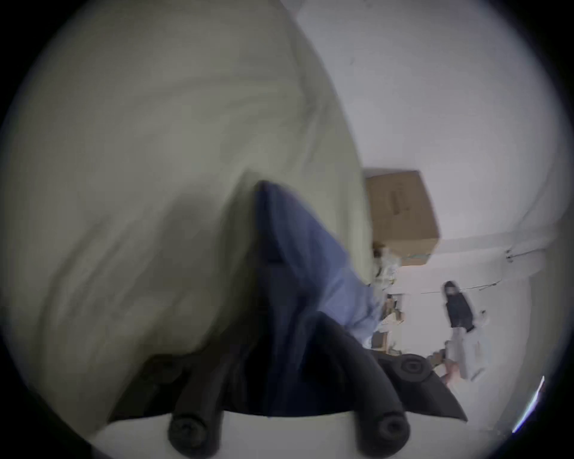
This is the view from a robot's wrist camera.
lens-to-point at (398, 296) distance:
2670 mm.
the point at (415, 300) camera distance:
2476 mm.
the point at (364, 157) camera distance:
1118 mm.
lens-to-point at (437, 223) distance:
834 mm.
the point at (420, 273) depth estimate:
2643 mm.
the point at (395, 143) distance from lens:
926 mm.
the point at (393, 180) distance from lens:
1156 mm.
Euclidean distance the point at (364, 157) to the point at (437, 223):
707 mm.
